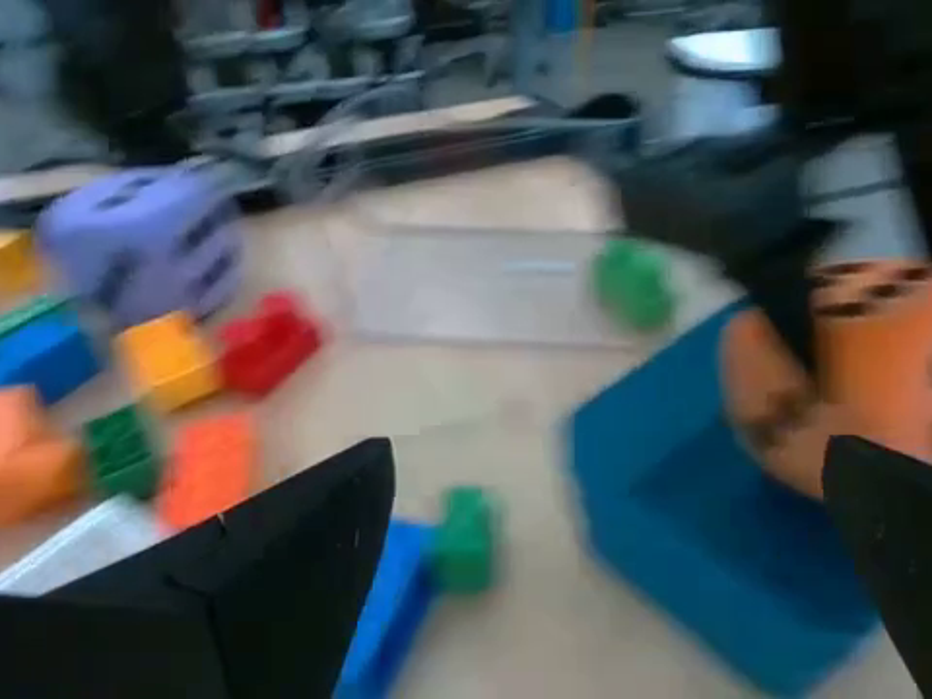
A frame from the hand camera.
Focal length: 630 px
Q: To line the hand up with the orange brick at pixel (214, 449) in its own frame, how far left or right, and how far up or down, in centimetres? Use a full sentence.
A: To line the gripper up with the orange brick at pixel (214, 449) in its own frame, it should move 16.9 centimetres left and 9.3 centimetres down.
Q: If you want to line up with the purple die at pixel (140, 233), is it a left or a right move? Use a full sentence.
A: To center on the purple die at pixel (140, 233), the arm must translate left.
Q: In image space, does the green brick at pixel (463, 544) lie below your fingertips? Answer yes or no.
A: Yes.
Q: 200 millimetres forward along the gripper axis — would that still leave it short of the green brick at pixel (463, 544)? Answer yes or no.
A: No
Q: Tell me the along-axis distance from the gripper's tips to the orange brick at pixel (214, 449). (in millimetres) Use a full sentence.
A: The approach depth from the fingertips to the orange brick at pixel (214, 449) is about 166 millimetres.
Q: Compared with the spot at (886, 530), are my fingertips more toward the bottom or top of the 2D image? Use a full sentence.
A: The fingertips are closer to the top edge than the spot at (886, 530).
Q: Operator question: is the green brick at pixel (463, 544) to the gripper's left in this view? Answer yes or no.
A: Yes
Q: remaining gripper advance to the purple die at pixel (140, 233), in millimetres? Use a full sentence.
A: The approach-axis offset between the TCP and the purple die at pixel (140, 233) is 269 millimetres.
